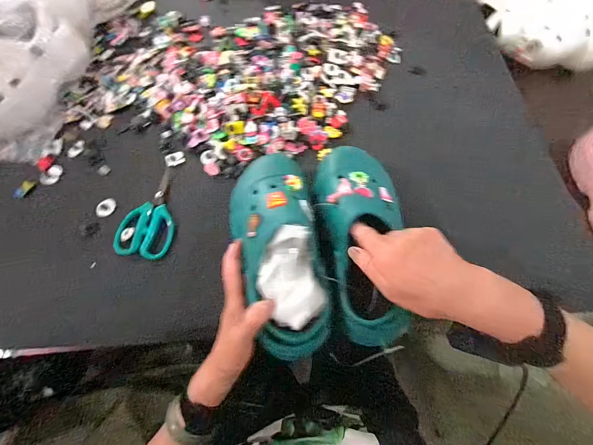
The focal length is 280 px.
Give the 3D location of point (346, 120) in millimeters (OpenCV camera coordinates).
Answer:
(91, -185, 507)

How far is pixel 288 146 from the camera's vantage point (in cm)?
48.6

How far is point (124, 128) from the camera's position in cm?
51.1

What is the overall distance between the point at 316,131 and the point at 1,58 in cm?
50.3

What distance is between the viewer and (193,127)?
1.631ft

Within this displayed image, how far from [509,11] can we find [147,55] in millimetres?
818

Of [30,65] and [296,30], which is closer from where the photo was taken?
[30,65]

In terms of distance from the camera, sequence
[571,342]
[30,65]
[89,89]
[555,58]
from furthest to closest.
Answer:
[555,58] > [89,89] > [30,65] > [571,342]

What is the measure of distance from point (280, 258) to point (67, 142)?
46.5 centimetres

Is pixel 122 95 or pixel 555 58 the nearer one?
pixel 122 95

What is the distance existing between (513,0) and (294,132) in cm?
66.7

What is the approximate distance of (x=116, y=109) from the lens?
1.688 ft

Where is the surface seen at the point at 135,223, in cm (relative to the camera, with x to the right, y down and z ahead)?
(-25.0, 0.2, 43.4)

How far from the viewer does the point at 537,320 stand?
0.777 ft

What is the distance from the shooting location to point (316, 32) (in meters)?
0.58

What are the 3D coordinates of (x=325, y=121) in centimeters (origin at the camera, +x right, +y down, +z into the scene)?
(5.3, -18.4, 51.0)

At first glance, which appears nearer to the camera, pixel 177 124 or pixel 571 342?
pixel 571 342

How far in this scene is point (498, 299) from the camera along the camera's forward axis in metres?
0.25

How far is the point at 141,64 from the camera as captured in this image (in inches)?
21.12

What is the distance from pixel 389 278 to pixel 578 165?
629 millimetres

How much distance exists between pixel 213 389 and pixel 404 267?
0.25m

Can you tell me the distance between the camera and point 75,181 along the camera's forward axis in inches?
18.67

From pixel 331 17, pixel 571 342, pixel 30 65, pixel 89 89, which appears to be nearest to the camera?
pixel 571 342
